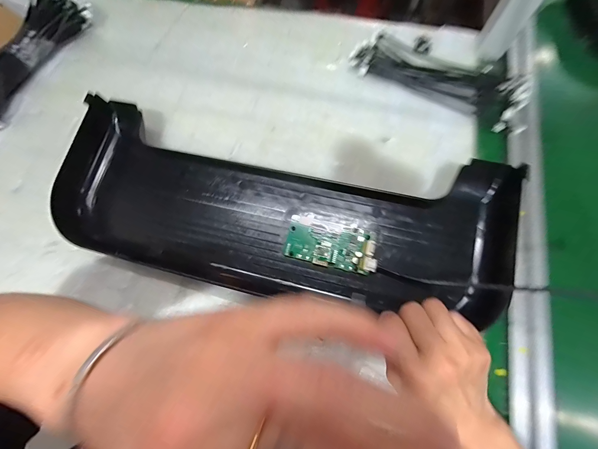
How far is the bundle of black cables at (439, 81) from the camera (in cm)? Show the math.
Edges: (365, 42), (522, 109)
Physical size ≈ 26.1 cm
Size in the image = √((522 − 365)² + (109 − 42)²) = 171 px
Focal length ≈ 280 px
Depth = focal length × physical size ÷ size in the image = 280 × 26.1 ÷ 171 = 42.7 cm
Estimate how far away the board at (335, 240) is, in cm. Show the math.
Edges: (286, 235), (377, 261)
Physical size ≈ 10.4 cm
Size in the image = √((377 − 286)² + (261 − 235)²) = 95 px
Depth = focal length × physical size ÷ size in the image = 280 × 10.4 ÷ 95 = 30.7 cm
